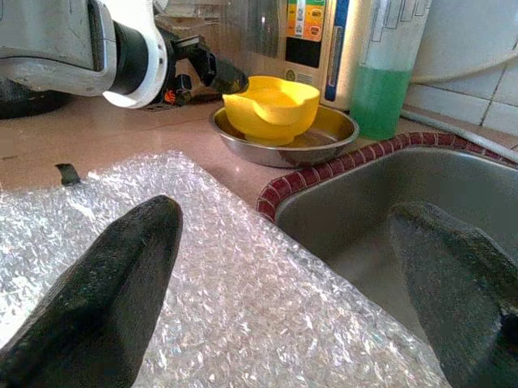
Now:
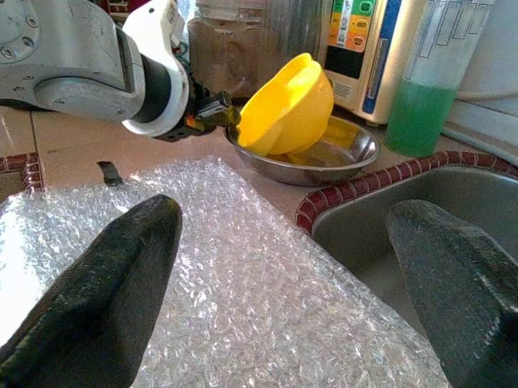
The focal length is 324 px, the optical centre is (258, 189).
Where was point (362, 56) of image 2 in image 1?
[319, 45]
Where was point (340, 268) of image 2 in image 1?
[296, 246]
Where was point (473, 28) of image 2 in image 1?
[419, 10]
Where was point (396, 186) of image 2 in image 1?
[360, 169]
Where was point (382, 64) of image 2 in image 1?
[339, 51]
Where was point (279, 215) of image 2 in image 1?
[238, 201]
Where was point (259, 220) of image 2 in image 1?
[217, 207]
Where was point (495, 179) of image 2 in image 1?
[456, 157]
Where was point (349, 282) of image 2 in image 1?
[304, 258]
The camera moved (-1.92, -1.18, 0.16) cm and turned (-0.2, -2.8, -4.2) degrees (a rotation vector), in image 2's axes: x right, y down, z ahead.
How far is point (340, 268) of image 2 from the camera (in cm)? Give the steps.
Match in image 1: (296, 246)
Lens distortion: small
With the camera's turn undone = (296, 246) rotated by (0.2, 2.8, 4.2) degrees = (308, 248)
Disparity in x = 308 - 340 = -32 px
Pixels from centre = 308 - 258 = 50 px
Depth = (focal length · move right - pixels from centre · move ahead) / disparity = (324 · (-1.92) - 50 · 0.16) / (-32) = (-622.08 - 8) / (-32) = -630.08 / (-32) = 19.7 cm
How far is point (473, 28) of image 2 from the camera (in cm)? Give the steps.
Match in image 1: (419, 10)
Lens distortion: small
With the camera's turn undone = (419, 10) rotated by (0.2, 2.8, 4.2) degrees = (453, 17)
Disparity in x = 453 - 473 = -20 px
Pixels from centre = 453 - 258 = 195 px
Depth = (focal length · move right - pixels from centre · move ahead) / disparity = (324 · (-1.92) - 195 · 0.16) / (-20) = (-622.08 - 31.2) / (-20) = -653.28 / (-20) = 32.7 cm
